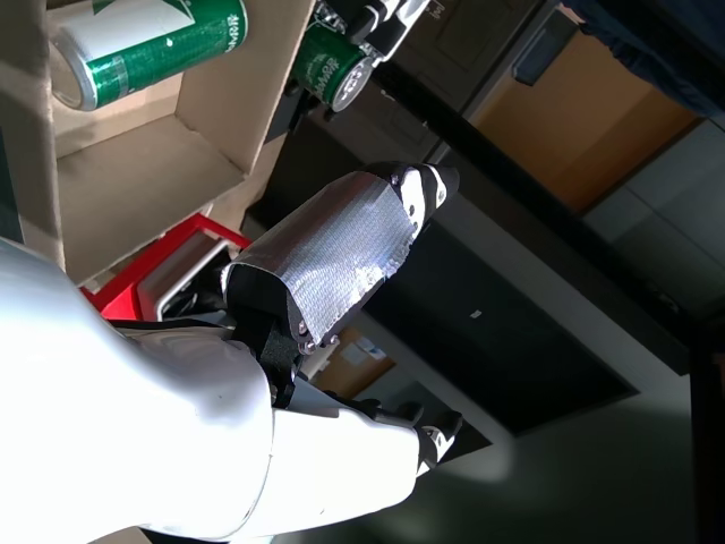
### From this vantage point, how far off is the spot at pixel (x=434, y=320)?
About 257.5 cm.

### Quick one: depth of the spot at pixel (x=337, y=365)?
About 380.2 cm.

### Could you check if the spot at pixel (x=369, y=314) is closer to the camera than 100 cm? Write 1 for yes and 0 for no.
0

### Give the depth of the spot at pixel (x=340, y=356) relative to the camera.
About 371.4 cm.

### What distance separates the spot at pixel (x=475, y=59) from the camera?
About 171.6 cm.

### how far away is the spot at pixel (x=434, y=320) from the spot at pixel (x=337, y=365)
About 147.6 cm.

